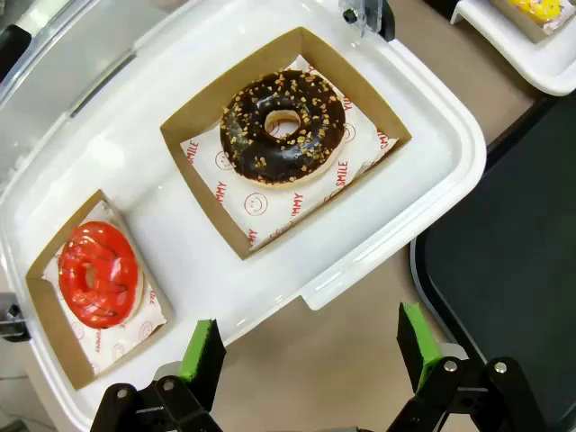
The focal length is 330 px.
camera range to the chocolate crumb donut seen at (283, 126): 23.7 cm
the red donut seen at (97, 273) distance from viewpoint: 22.9 cm
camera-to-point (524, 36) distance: 22.3 cm
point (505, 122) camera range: 22.8 cm
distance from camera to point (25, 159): 28.5 cm
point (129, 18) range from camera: 24.0 cm
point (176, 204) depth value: 26.1 cm
